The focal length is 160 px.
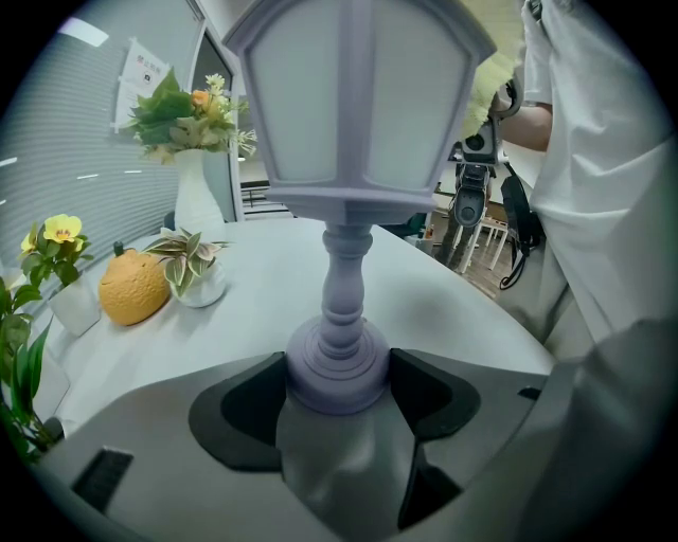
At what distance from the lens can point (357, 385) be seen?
79 millimetres

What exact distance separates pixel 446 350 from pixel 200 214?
0.41m

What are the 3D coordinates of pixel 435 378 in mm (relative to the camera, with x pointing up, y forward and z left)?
(-41, 50, -38)

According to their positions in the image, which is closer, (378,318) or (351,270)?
(351,270)

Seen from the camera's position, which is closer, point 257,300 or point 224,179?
point 257,300

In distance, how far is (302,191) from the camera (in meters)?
0.04

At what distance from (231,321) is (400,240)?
0.38m

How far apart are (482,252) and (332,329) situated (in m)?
4.18

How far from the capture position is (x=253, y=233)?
1.280 ft

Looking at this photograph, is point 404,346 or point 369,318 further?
point 369,318

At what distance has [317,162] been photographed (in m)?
0.03

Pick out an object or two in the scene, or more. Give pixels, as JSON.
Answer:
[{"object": "pale lilac lantern-shaped lamp", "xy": [350, 159]}]

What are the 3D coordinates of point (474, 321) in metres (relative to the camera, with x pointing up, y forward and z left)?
(-0.056, 0.148, -0.155)

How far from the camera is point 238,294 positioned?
0.17 metres

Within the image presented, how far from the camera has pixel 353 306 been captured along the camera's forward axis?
8.1cm

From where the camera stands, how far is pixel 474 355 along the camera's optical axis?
110 millimetres

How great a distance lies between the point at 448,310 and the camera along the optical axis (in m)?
0.17

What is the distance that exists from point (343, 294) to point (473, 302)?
21.0 centimetres
